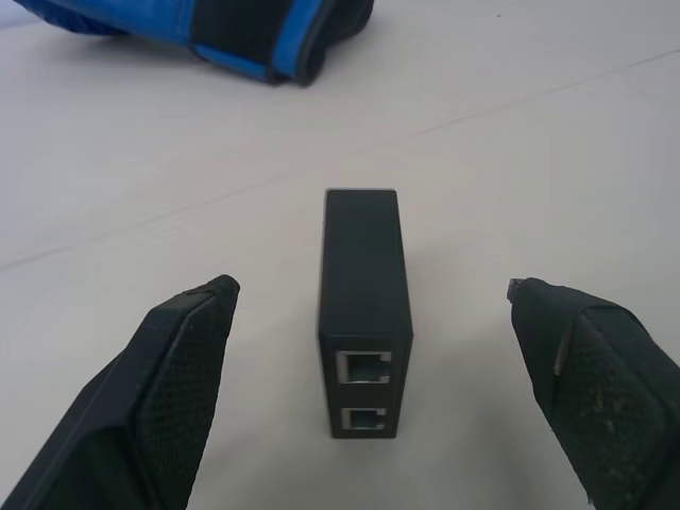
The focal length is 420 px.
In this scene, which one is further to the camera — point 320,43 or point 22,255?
point 320,43

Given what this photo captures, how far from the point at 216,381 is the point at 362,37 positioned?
283mm

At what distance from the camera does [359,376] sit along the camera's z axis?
9.6cm

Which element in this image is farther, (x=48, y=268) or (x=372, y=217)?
(x=48, y=268)

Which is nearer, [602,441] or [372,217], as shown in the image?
[602,441]

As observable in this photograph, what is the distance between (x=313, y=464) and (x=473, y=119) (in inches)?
7.23

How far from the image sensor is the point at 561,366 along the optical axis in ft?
0.243

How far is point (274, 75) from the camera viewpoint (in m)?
0.262

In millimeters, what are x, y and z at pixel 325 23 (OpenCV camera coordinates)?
(-9, -144, 255)

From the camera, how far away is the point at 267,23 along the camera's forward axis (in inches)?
9.93

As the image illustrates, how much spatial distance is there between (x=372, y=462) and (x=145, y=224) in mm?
140

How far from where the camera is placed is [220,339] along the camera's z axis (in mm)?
87

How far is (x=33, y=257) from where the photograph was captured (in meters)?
0.180

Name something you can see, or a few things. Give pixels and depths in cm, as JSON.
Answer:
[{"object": "small black box", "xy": [366, 319], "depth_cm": 8.7}]

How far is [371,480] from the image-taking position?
107 mm

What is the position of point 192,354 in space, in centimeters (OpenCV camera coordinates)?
(-2.5, 1.7, 7.2)

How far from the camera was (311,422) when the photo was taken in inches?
4.45

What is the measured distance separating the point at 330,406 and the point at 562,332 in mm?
55
